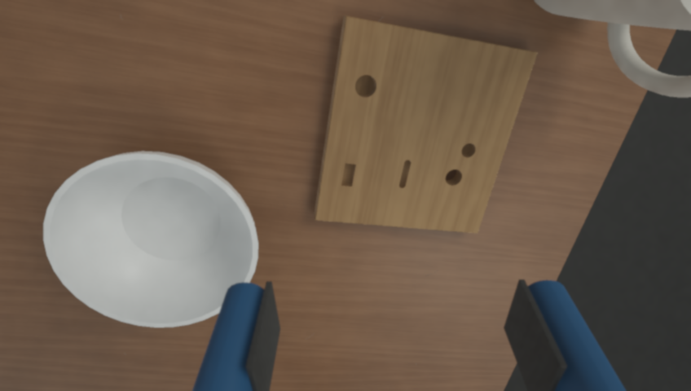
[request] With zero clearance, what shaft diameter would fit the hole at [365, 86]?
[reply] 1.2cm
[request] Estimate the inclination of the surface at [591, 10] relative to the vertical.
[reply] 5 deg
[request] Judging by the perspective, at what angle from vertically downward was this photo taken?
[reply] 25 deg
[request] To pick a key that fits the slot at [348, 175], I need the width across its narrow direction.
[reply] 0.7cm
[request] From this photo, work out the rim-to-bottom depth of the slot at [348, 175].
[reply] 0.4cm
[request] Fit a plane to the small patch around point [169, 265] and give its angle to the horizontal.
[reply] 35 deg
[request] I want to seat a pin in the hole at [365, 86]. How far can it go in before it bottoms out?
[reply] 0.7cm
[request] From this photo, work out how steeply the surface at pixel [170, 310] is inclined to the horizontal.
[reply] 72 deg
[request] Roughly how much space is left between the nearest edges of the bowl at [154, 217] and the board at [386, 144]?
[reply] 4.1cm
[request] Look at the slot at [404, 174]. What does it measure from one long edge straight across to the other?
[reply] 0.4cm
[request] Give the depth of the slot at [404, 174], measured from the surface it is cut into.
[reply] 0.4cm
